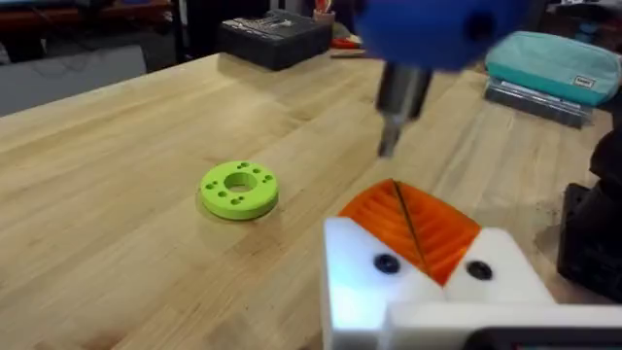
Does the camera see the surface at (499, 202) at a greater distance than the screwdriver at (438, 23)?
yes
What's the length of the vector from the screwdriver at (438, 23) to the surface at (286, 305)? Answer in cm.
28.8 centimetres
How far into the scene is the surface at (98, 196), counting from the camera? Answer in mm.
395 millimetres
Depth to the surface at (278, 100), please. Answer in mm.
632 millimetres
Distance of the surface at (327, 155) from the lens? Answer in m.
0.515 metres
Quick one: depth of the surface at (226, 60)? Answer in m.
0.750 metres
